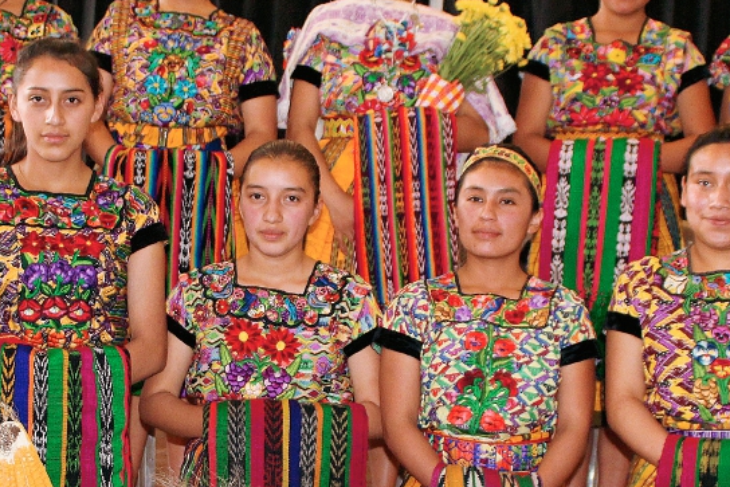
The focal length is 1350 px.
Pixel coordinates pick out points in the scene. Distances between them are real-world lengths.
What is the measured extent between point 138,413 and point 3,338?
387 mm

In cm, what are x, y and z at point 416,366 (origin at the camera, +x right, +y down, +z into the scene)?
(10, 24, 256)

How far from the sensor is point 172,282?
324cm

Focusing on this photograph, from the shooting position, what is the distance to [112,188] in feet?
8.47

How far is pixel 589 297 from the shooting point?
3.27 m

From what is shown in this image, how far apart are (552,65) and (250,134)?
2.61ft

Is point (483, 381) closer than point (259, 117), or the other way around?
point (483, 381)

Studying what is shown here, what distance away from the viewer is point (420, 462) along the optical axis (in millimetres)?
2490

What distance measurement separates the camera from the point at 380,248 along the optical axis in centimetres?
329

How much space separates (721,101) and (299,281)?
1683mm

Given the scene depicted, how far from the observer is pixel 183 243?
3215 millimetres

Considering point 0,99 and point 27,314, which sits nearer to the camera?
point 27,314

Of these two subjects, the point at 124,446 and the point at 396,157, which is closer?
the point at 124,446

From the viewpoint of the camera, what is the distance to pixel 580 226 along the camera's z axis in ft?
10.9

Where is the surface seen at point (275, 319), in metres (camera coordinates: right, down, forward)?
(-0.17, 0.15, 2.57)

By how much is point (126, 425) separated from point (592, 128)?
1.55m

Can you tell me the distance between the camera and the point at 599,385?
127 inches

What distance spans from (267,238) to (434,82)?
92cm

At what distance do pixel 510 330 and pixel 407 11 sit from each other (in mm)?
1143

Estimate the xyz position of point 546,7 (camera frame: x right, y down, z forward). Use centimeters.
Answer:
(69, -89, 523)

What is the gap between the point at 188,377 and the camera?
261cm
